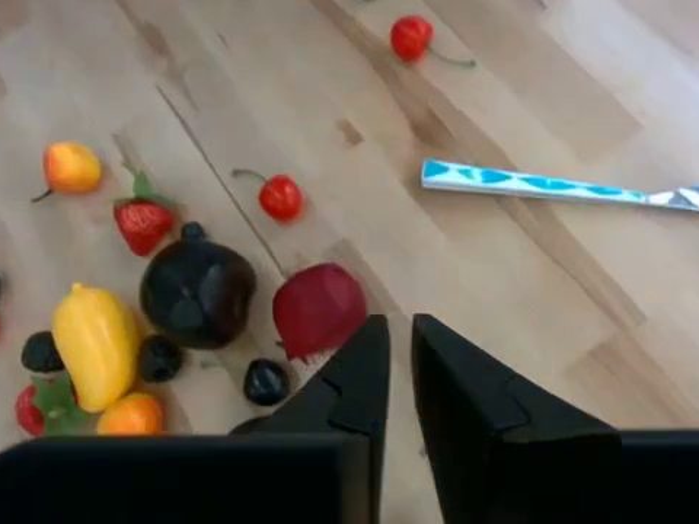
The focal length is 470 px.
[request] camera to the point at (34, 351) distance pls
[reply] 0.26 m
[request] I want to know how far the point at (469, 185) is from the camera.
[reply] 0.26 m
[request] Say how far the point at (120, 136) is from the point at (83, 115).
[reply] 0.03 m
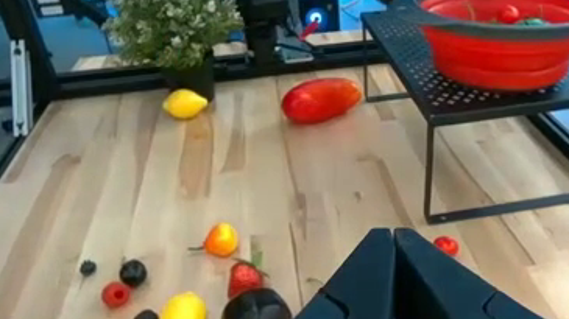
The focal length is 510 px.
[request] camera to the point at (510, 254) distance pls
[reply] 0.48 m
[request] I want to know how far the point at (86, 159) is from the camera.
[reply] 0.73 m
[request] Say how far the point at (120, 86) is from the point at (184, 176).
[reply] 0.31 m
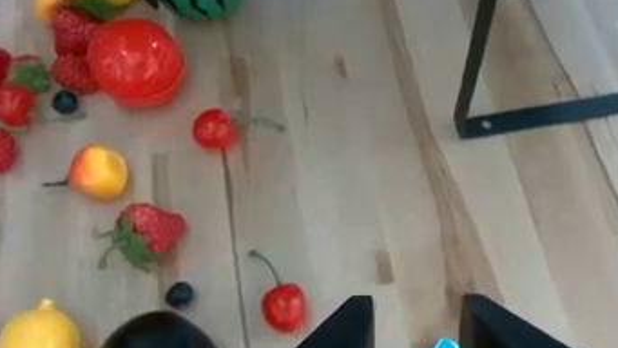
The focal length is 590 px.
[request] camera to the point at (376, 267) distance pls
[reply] 0.33 m
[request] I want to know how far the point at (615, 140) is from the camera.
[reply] 0.35 m
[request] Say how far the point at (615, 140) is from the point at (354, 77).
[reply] 0.17 m
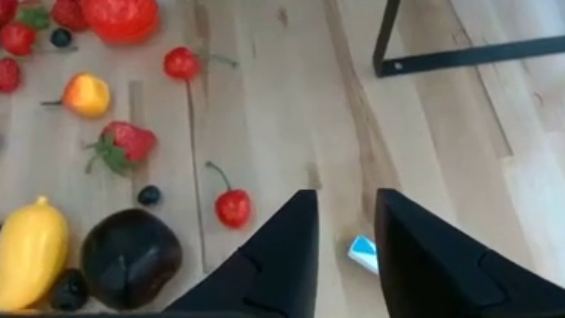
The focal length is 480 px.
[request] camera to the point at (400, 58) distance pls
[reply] 0.38 m
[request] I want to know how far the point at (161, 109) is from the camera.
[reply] 0.37 m
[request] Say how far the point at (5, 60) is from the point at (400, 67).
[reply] 0.30 m
